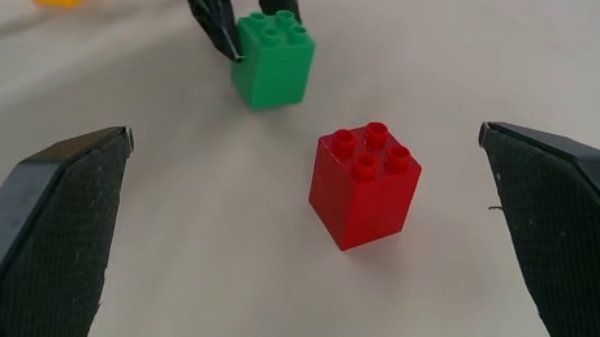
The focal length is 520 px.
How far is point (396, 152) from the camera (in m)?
0.204
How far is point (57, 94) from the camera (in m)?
0.279
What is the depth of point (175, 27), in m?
0.351
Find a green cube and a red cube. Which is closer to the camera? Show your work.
Green cube: at (271, 74), depth ≈ 26.9 cm
Red cube: at (366, 176), depth ≈ 19.2 cm
Depths: 19.2 < 26.9
Closer: red cube
